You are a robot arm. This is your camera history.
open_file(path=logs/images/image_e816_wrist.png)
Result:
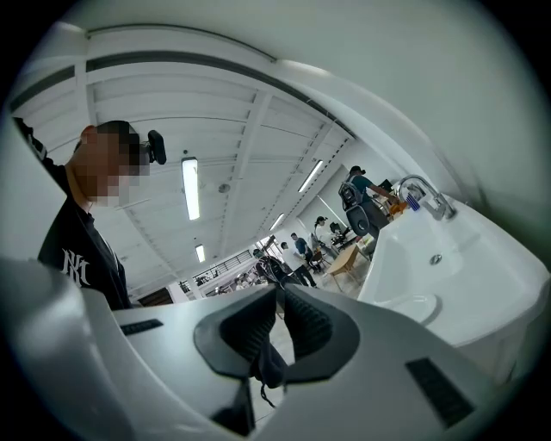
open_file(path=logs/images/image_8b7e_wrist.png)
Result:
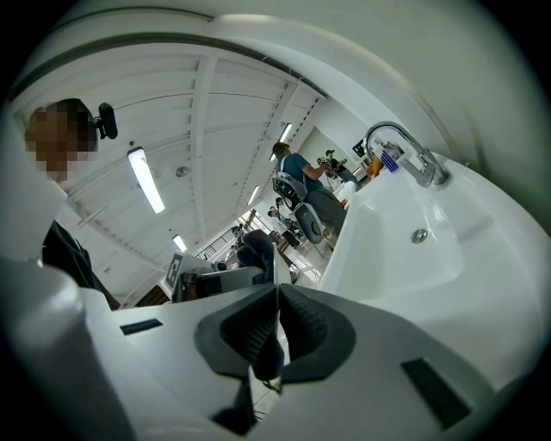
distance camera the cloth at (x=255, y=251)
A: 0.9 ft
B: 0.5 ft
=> B: 0.5 ft
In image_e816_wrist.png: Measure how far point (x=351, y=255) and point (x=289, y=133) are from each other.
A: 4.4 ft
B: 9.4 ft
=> B: 9.4 ft
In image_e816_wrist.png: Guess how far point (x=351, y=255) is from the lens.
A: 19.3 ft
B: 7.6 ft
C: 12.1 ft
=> B: 7.6 ft
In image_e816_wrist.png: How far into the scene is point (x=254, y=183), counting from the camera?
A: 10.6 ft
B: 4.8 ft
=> A: 10.6 ft
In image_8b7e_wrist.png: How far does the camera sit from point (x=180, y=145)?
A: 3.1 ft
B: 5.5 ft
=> B: 5.5 ft
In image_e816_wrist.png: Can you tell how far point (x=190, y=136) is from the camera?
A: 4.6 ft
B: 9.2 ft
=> A: 4.6 ft
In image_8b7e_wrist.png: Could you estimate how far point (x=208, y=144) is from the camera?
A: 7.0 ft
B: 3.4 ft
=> A: 7.0 ft
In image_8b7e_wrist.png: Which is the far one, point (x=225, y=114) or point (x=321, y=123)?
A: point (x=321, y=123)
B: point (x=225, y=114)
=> A: point (x=321, y=123)
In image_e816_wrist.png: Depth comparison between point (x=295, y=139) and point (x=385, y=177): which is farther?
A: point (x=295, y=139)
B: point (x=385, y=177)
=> B: point (x=385, y=177)
